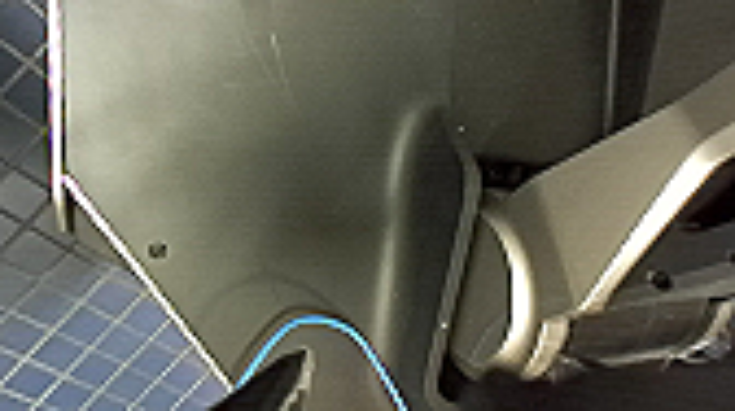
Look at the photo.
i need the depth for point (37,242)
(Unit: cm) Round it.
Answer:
47 centimeters.
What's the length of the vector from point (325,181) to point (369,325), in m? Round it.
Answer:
0.11 meters.
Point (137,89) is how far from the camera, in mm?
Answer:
205 millimeters.
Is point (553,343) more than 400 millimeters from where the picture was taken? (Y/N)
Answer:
N.
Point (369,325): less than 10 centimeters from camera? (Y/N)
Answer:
N.
